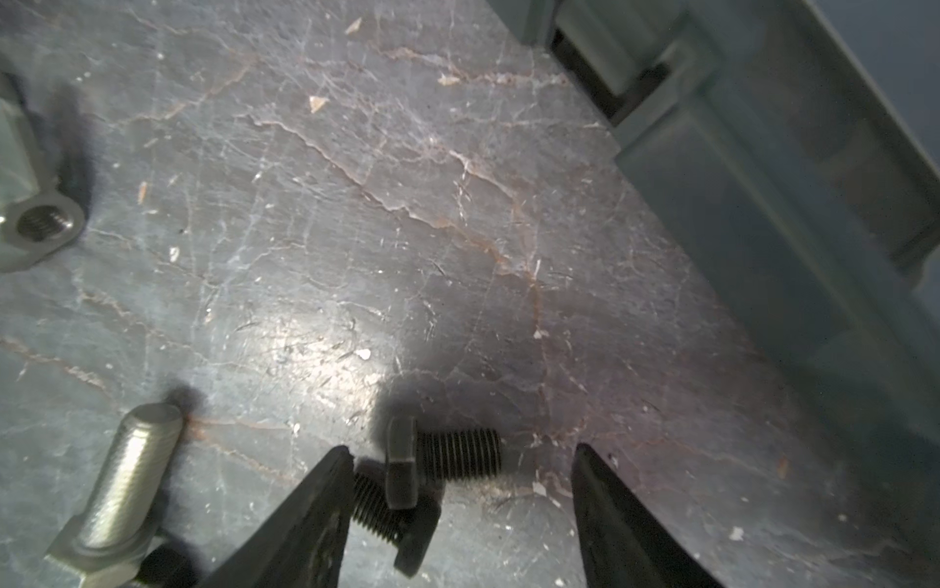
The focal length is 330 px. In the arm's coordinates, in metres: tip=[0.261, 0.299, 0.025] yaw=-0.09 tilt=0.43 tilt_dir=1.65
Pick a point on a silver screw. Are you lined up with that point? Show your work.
Silver screw: at (128, 484)
Spot straight below the gripper: (459, 460)
Gap right in the image ≈ -0.103 m
Gap up in the image ≈ -0.009 m
Image right, in the arm's axes = (cos(yaw), sin(yaw)) = (cos(-0.09), sin(-0.09)) = (0.996, -0.090)
Image up, in the arm's axes = (-sin(yaw), cos(yaw)) = (0.090, 0.996)
Move = gap right · image right + gap up · image up = -0.103 · (0.996, -0.090) + (-0.009) · (0.090, 0.996) = (-0.103, 0.000) m
Goal = tip + move = (0.261, 0.299) + (-0.103, 0.000) = (0.158, 0.299) m
Distance to move = √((-0.103)² + 0.000²) = 0.103 m
Lined up (within 0.02 m)? 0.103 ≥ 0.02, so no
